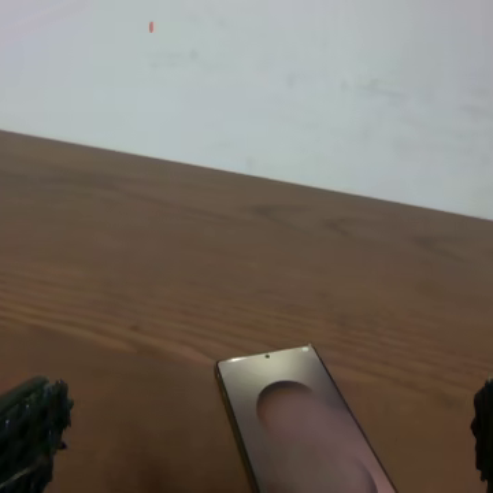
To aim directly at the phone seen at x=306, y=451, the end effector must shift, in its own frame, down.
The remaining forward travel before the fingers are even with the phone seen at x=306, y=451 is 11.7 cm.
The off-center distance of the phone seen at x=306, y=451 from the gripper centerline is 2.1 cm to the right.
